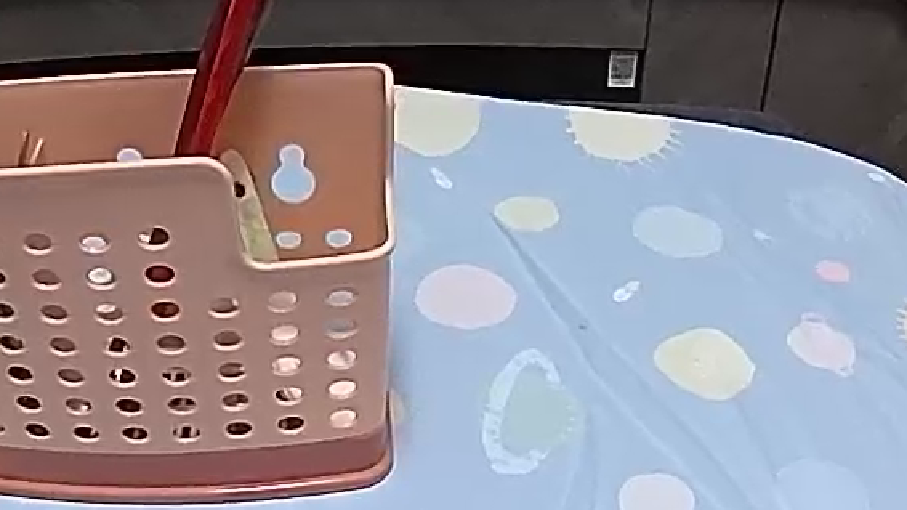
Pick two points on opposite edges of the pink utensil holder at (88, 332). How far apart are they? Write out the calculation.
Physical size ≈ 15.9 cm
Edge pixels: (108, 76), (125, 501)
Apparent size = √((125 − 108)² + (501 − 76)²) = 425 px
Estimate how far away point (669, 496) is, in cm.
36.3
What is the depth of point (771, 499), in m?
0.359
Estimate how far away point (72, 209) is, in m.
0.292
